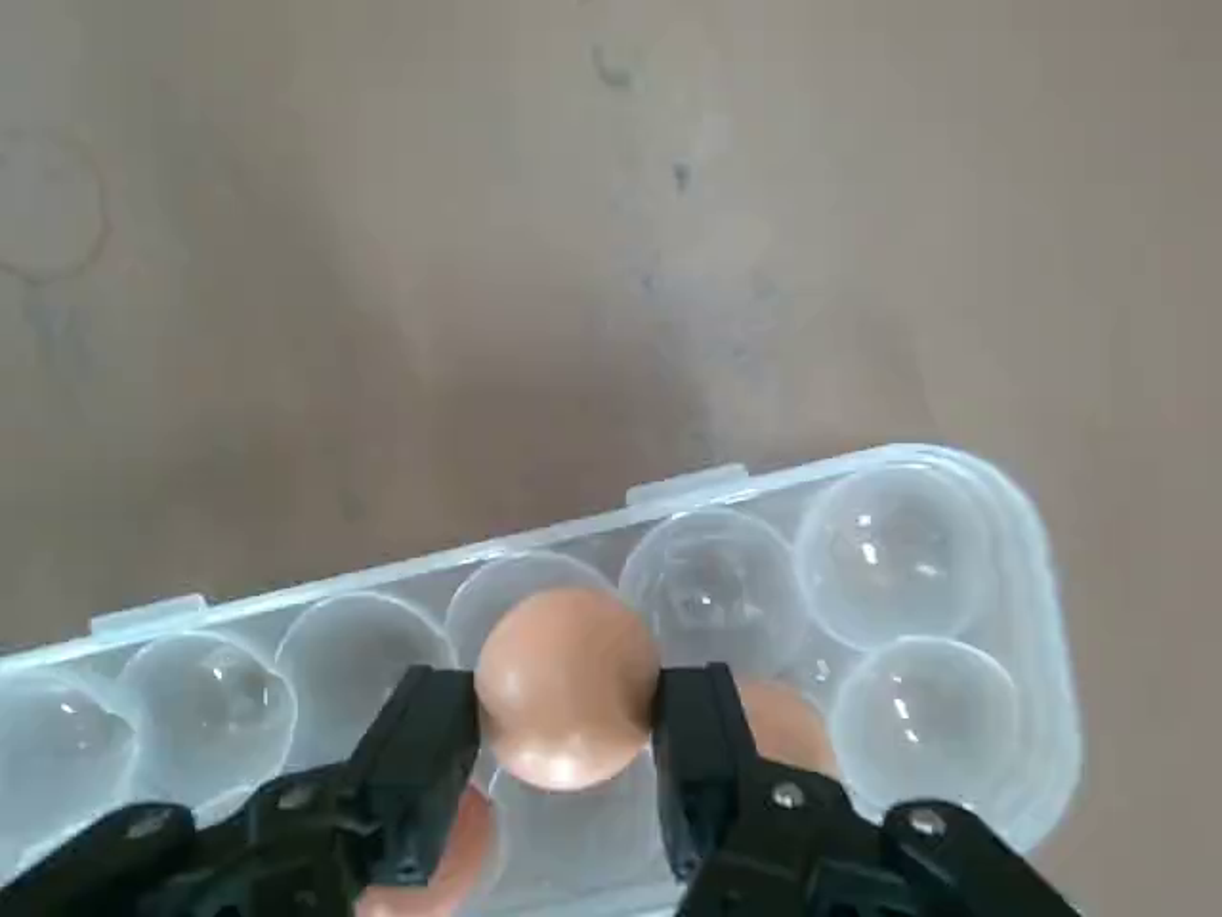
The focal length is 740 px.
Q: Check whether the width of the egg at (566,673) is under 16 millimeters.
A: No
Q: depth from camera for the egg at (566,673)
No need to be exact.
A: Approximately 127 millimeters
